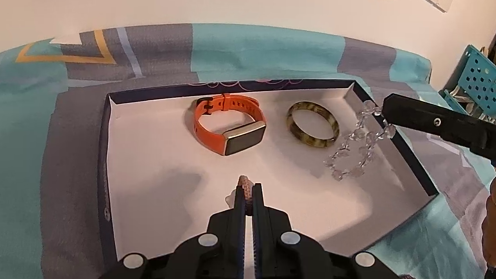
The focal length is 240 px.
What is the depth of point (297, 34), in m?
0.333
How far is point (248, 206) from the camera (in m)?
0.112
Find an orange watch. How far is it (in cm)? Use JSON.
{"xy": [238, 138], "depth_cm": 19.8}
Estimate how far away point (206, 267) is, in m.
0.068
